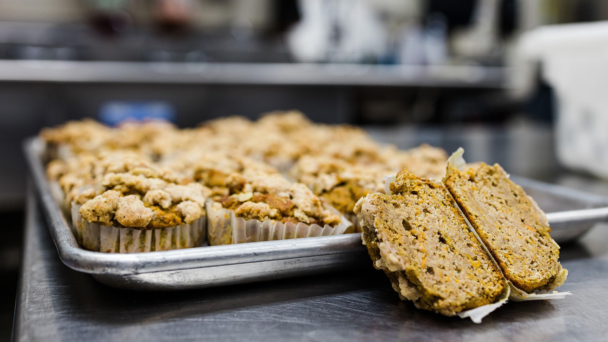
Guess how far the sliced muffin half at (427, 247) is from the lens. Report lengths in cm. Round it. Spell it out. Thirty centimetres
Looking at this photo, what's the depth of the spot at (125, 221) (cm)? Round it. Spell it out. Thirty-two centimetres
what is distance between the sliced muffin half at (427, 247) and the spot at (271, 251)
Report lengths in cm. Round it. Spell it out. Seven centimetres
The spot at (271, 251) is how far from the camera (cm)? Round it. Spell it out. Thirty centimetres
Distance of the spot at (434, 268) from the lens (cm)? Round it. Spell it out. Twenty-nine centimetres
what is distance of the spot at (125, 227) to the camera
Report lengths in cm. Round it. Spell it out. Thirty-two centimetres
Let me check the distance from the spot at (434, 268) to the spot at (125, 221). Report lengths in cm. Round it. Spell it out. Fifteen centimetres
